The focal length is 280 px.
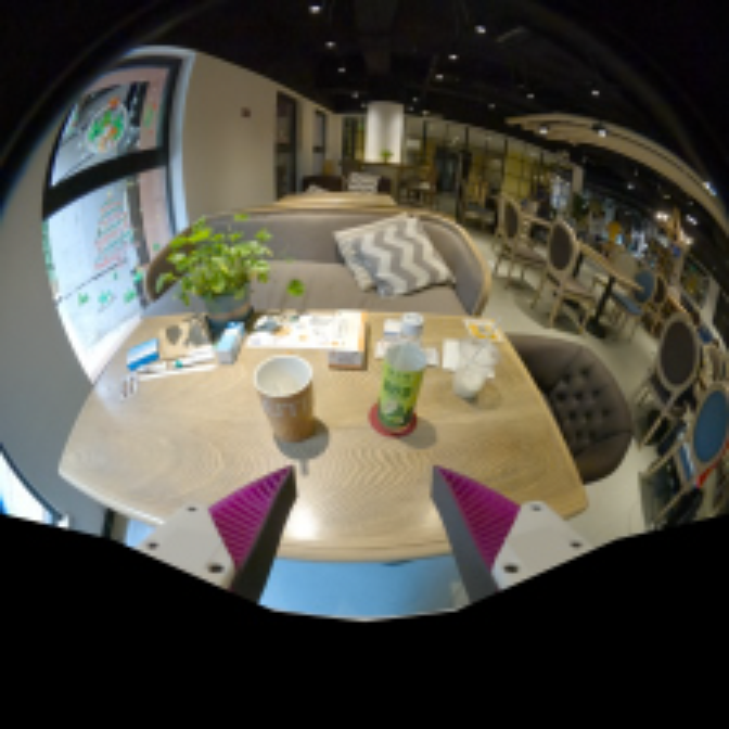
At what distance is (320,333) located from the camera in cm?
71.0

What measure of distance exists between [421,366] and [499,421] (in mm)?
255

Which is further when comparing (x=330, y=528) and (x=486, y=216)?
(x=486, y=216)

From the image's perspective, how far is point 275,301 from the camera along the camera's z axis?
4.043ft

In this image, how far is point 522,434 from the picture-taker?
0.501 metres

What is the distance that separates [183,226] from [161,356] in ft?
4.986

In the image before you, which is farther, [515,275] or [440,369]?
[515,275]

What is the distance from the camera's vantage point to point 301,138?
3414 millimetres

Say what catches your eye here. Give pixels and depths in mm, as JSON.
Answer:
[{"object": "zigzag-patterned cushion", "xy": [395, 255], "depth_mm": 1318}, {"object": "grey sofa", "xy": [327, 261], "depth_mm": 1589}, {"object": "potted plant", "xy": [216, 268], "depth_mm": 573}, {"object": "brown paper cup", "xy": [288, 398], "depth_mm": 385}, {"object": "table", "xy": [196, 457], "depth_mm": 419}]

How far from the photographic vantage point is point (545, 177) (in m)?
4.507

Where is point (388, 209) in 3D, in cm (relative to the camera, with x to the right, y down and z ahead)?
(13.2, -89.5, 149.1)

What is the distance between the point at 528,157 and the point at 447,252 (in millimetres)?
5978

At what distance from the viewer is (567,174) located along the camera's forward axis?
13.450 ft

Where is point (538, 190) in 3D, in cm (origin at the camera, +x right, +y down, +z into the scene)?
(398.2, -398.8, 469.0)

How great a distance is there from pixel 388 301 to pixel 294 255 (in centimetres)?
68.7

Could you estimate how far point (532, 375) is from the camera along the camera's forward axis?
0.950 meters

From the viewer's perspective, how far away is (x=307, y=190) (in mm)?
3466

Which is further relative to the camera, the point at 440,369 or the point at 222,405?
the point at 440,369
